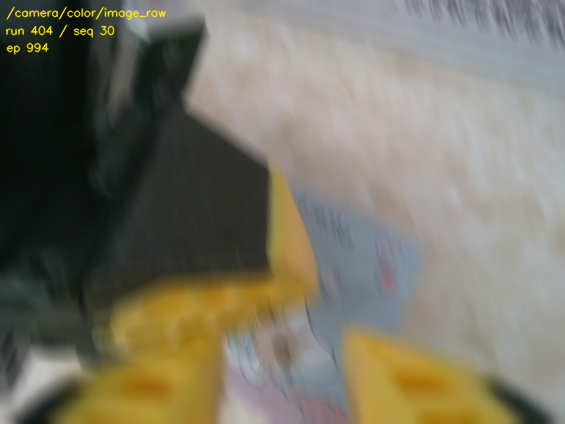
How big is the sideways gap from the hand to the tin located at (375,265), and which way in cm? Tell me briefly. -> Estimate: 5.6 centimetres to the right.
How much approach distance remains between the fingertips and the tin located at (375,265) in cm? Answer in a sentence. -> It's 10.7 centimetres.
